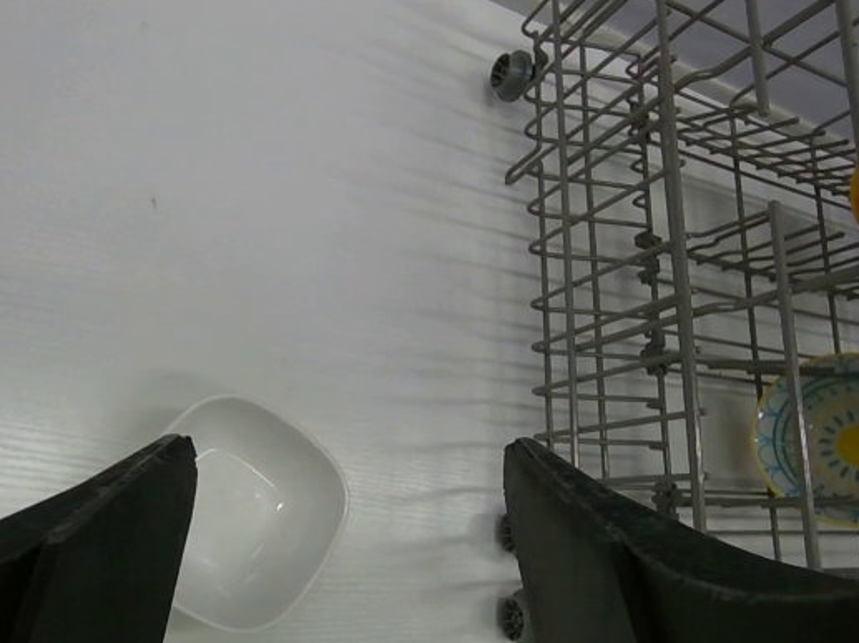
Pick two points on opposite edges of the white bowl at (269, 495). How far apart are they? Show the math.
Real span ≈ 10.7 cm
Opposite edges: (256, 404), (264, 625)
Span in pixels = sqrt((264 - 256)^2 + (625 - 404)^2) = 221 px
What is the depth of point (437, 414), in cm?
42.0
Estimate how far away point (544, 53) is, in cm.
47.0
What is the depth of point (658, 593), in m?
0.070
